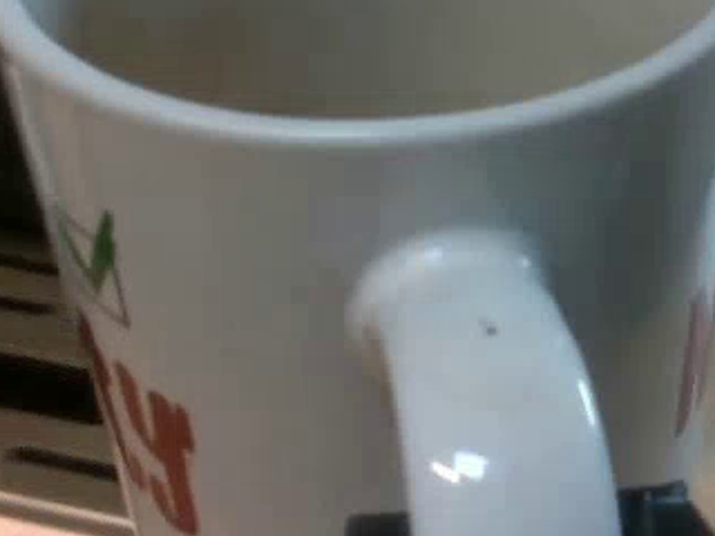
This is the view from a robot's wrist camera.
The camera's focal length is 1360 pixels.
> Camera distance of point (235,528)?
about 15.3 centimetres
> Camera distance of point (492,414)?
about 10.4 centimetres
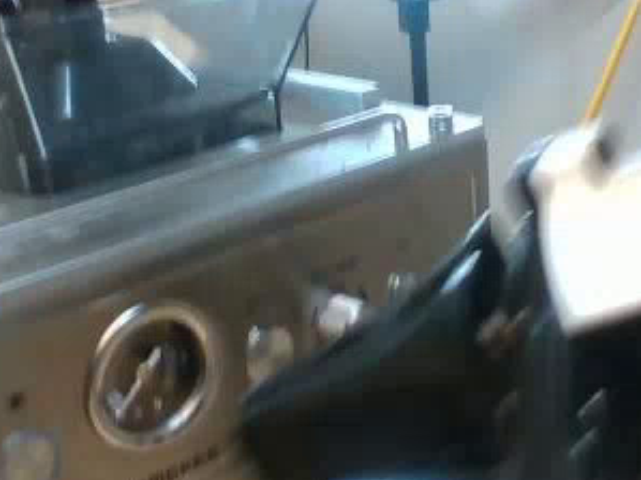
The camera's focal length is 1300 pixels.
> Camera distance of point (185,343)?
about 38.5 centimetres
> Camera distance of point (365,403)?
about 26.8 centimetres
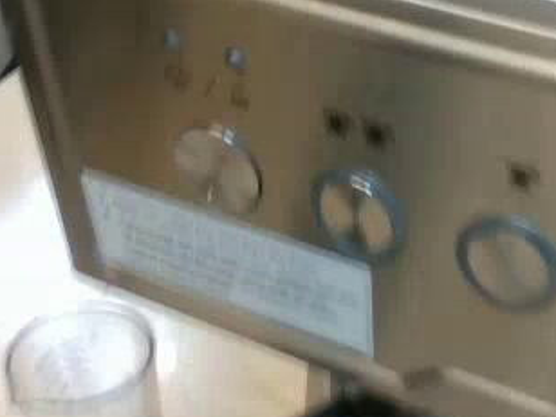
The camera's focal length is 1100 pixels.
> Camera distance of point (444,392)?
about 21.6 centimetres
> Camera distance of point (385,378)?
about 22.3 centimetres
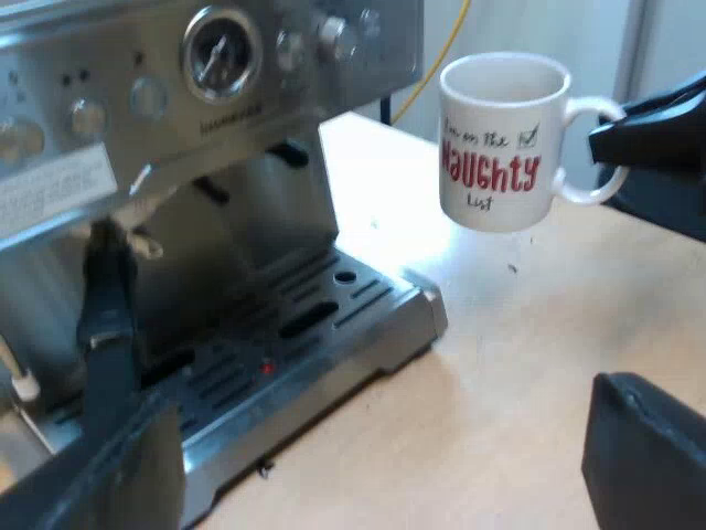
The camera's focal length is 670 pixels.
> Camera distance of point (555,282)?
about 62.9 centimetres
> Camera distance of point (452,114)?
about 41.7 centimetres
